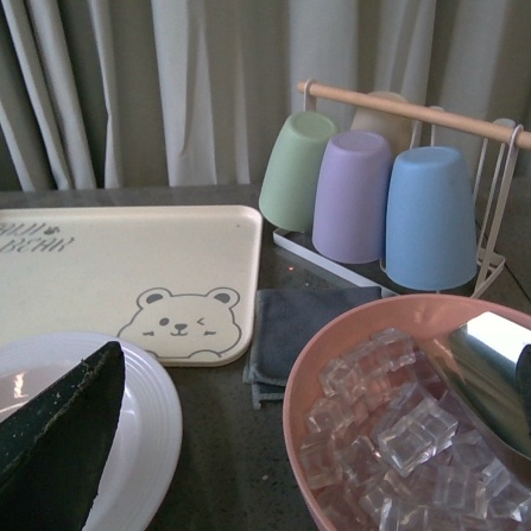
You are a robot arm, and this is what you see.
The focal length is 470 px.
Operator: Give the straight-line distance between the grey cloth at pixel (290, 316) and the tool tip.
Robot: 333 millimeters
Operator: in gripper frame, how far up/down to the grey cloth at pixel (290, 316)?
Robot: 198 millimeters down
